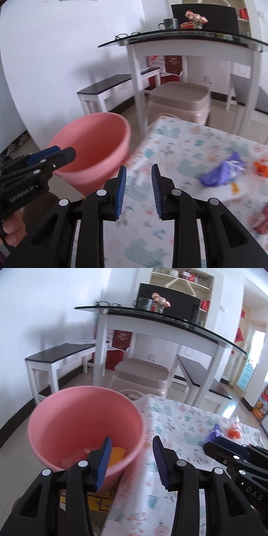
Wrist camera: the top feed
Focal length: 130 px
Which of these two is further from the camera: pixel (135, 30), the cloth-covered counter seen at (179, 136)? Pixel (135, 30)
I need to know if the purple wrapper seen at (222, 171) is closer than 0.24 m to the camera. Yes
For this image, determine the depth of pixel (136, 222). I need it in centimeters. Around 15.4 cm
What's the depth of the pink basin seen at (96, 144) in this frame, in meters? Around 0.405 m
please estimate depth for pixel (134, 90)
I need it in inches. Around 27.3 in
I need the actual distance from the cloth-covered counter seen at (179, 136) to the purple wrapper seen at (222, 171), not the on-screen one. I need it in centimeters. Around 13.8 cm
